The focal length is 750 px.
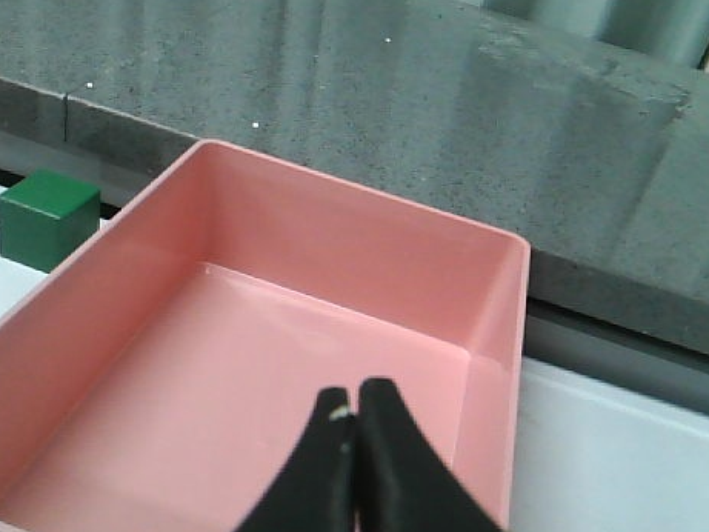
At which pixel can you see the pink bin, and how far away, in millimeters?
(494, 345), 478 millimeters

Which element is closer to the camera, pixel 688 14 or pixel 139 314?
pixel 139 314

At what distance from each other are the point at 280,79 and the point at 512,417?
0.402 metres

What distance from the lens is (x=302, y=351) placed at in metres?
0.511

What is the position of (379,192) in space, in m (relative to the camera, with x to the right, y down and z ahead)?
(0.017, -0.049, 0.507)

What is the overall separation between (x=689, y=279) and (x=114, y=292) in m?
0.380

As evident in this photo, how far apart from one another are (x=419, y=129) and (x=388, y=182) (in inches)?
4.33

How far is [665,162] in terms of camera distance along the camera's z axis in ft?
2.266

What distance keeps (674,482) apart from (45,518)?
37.3cm

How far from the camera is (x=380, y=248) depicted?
0.525 m

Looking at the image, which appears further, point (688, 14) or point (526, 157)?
point (688, 14)

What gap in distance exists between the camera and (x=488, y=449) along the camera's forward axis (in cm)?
39.0

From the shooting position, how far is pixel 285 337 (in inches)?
20.41

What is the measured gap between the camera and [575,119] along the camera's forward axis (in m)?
0.738

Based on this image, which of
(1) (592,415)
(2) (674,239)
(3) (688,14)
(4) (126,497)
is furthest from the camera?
(3) (688,14)

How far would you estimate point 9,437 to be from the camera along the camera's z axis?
1.226 ft

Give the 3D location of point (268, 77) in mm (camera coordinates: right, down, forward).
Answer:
(-76, -167, 661)

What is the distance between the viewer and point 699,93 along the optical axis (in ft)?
2.907
